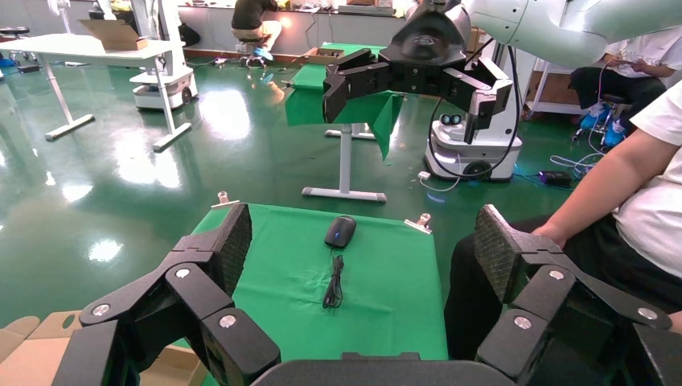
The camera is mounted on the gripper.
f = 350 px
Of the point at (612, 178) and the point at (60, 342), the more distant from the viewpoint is the point at (612, 178).
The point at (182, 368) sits 55.7 cm from the camera.
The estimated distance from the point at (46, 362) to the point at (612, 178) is 105.0 cm.
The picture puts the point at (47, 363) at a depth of 54.5 cm.
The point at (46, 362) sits 54.7 cm from the camera.
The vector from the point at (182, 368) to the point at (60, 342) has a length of 21.3 cm.
